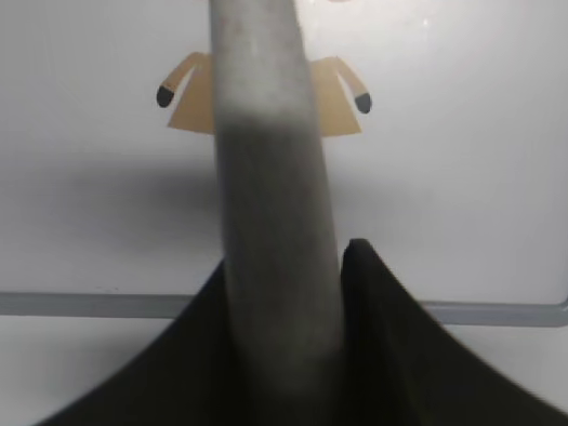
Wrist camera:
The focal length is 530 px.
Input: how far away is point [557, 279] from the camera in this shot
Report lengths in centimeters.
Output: 17.6
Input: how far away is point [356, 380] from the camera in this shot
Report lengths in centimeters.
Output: 9.9
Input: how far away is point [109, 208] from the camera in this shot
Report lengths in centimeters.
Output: 17.9
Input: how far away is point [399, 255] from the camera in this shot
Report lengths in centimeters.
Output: 17.8
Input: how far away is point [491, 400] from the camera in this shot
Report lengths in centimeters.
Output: 6.5
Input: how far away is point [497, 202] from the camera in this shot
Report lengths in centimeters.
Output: 17.1
